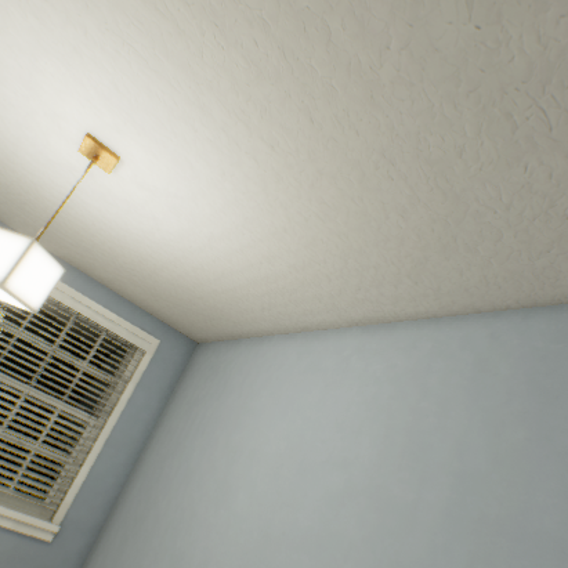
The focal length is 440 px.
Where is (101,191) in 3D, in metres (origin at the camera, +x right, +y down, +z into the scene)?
(-0.86, -0.43, 2.09)

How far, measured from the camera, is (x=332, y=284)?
6.49ft

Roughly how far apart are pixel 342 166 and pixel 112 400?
107 inches

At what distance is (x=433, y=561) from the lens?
1.28m

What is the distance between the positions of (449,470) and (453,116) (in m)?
1.06

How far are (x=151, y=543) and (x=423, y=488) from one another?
6.00ft

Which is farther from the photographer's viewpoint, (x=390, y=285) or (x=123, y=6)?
(x=390, y=285)

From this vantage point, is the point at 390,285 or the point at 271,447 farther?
the point at 271,447

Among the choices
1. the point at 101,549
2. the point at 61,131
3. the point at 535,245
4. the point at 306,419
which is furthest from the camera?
the point at 101,549

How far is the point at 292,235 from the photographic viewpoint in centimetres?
178

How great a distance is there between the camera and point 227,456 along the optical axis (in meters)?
2.41

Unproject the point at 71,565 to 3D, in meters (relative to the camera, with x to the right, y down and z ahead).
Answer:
(-1.51, 2.00, 2.90)

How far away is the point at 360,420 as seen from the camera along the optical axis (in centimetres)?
184

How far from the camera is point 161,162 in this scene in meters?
1.71

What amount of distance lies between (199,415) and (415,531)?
188 centimetres

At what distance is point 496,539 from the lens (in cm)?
120

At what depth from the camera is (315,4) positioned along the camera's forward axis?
100 centimetres

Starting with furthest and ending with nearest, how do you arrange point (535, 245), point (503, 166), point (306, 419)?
1. point (306, 419)
2. point (535, 245)
3. point (503, 166)

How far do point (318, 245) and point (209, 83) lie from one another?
72 cm

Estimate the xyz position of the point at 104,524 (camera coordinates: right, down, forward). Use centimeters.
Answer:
(-133, 179, 307)

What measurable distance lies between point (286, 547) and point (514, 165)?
1577 mm

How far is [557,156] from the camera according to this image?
1078mm
